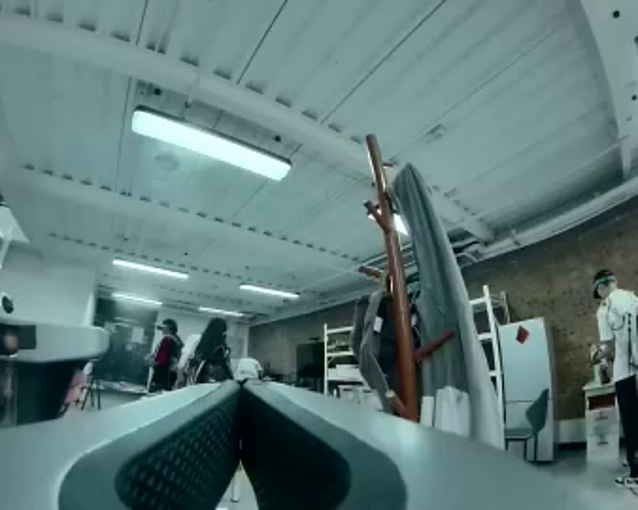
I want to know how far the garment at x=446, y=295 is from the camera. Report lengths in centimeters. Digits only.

54.6

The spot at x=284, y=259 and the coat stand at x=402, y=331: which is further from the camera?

spot at x=284, y=259

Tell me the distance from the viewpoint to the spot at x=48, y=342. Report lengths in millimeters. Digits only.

155

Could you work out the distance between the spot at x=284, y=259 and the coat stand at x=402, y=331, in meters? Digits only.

3.937

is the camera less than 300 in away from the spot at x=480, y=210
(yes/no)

Yes.

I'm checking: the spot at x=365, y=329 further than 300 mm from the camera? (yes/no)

Yes.

